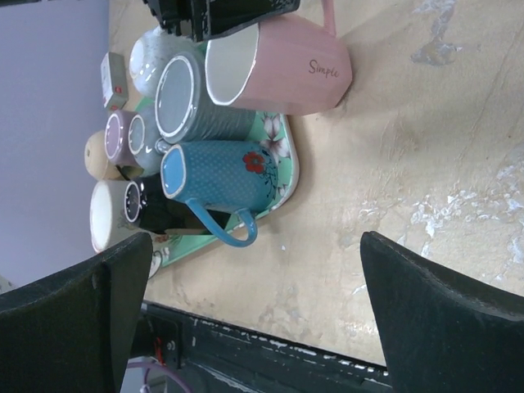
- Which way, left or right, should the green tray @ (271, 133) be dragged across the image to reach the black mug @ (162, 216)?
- left
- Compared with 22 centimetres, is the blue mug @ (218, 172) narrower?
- yes
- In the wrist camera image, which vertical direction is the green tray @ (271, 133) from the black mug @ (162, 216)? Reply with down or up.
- up
